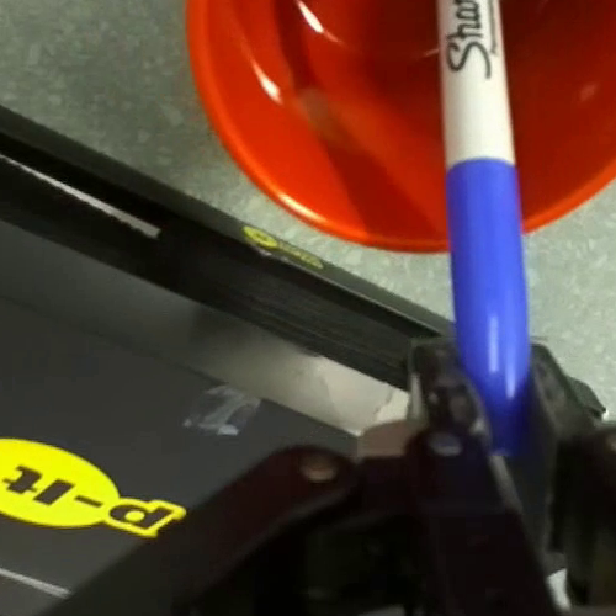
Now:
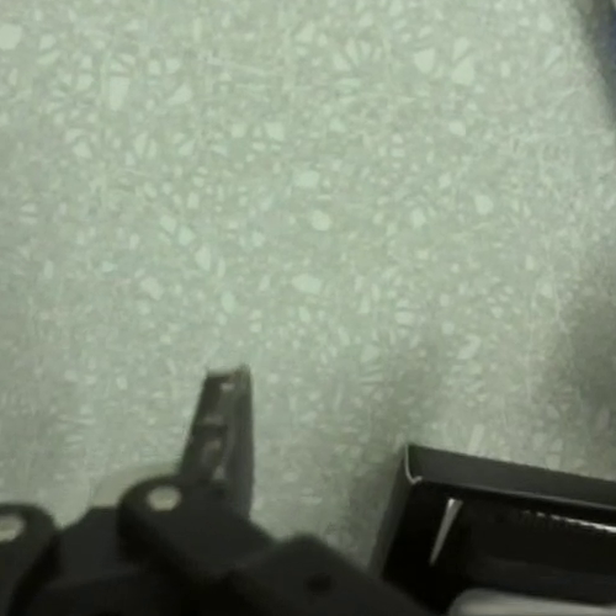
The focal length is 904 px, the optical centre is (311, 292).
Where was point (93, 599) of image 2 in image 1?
on the gripper
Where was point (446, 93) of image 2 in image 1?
out of view
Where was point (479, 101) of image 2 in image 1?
out of view
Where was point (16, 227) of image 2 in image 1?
out of view
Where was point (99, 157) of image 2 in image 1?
out of view
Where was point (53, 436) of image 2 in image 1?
out of view
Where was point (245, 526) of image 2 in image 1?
on the gripper
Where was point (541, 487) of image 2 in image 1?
out of view
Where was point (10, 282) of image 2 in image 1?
out of view
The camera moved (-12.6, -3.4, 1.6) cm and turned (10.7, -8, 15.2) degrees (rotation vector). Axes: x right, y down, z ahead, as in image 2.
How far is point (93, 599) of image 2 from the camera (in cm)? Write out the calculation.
Same point in image 1: it moves with the camera, so can't triangulate
Depth by eye: about 11.2 cm
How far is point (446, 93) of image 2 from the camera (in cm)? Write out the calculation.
Same point in image 1: out of view, so can't triangulate
Depth by eye: about 20.7 cm
